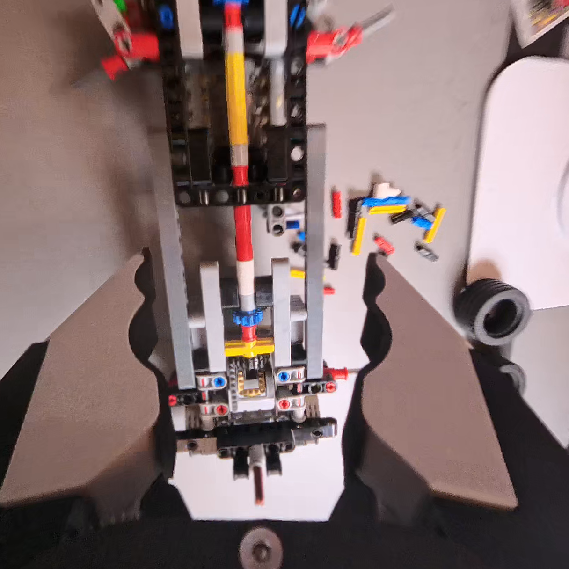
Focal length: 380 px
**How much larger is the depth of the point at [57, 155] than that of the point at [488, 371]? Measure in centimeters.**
9.1 cm

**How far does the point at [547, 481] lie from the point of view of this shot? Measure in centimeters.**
6.4 cm

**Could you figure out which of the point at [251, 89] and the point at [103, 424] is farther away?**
the point at [251, 89]

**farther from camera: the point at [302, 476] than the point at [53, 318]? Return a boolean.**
true

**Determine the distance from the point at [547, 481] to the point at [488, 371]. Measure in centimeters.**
2.5 cm

